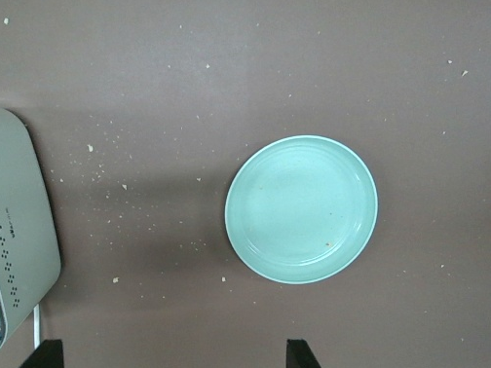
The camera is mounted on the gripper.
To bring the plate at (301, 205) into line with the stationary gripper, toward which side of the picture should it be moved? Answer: left
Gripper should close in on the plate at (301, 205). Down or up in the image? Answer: up
